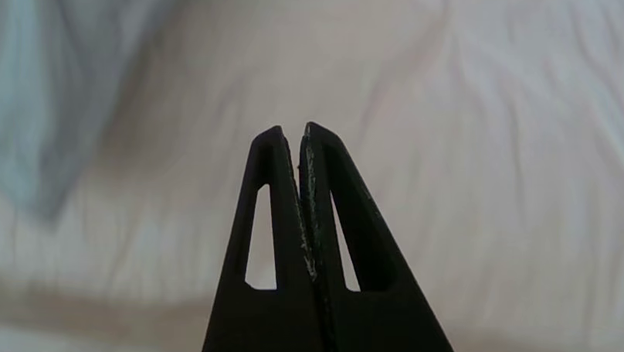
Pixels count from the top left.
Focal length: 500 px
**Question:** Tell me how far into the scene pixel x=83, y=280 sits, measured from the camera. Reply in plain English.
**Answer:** Its depth is about 34 centimeters.

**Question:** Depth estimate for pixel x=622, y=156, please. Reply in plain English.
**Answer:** I'd say 38 centimeters.

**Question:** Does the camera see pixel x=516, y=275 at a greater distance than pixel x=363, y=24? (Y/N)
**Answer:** N

